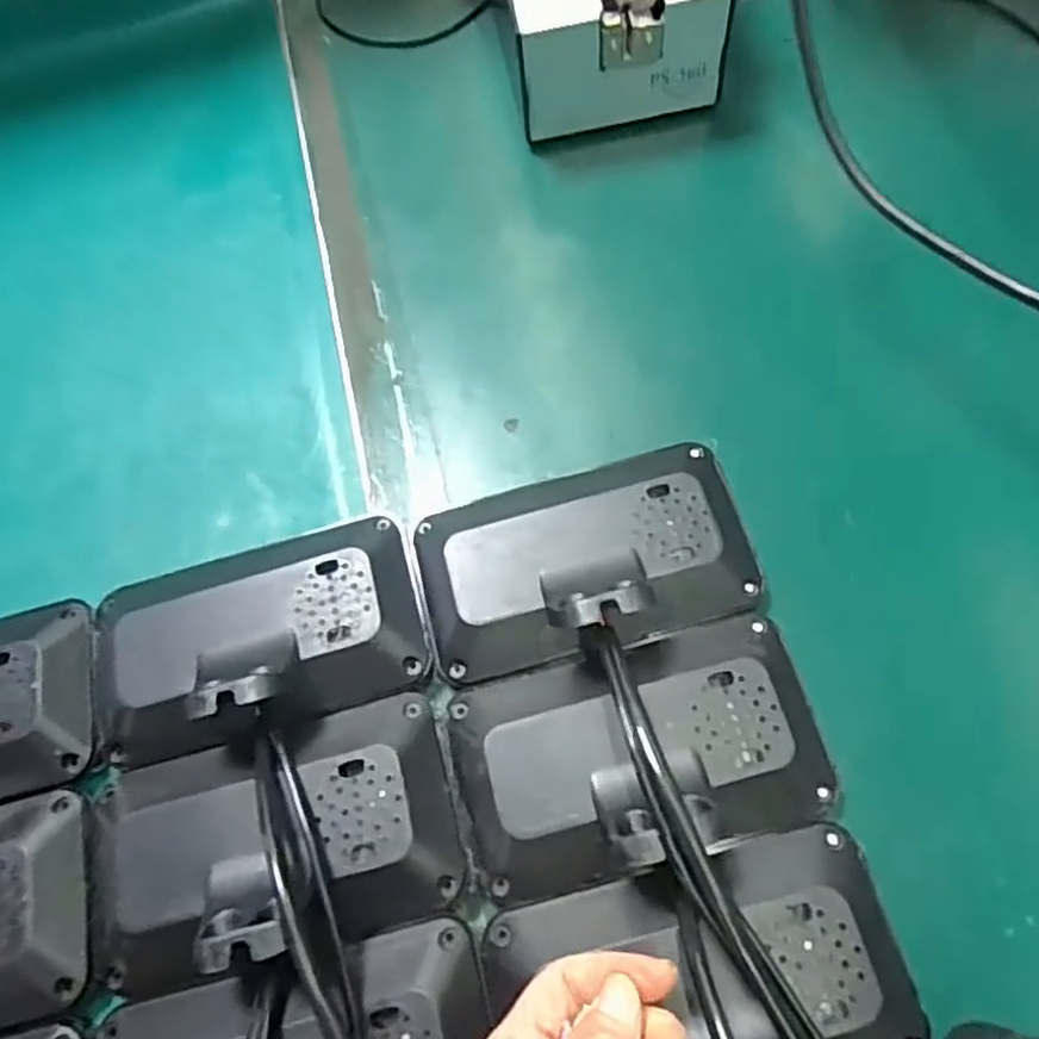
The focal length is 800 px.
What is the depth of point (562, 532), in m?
0.355
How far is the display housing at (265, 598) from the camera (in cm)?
37.6
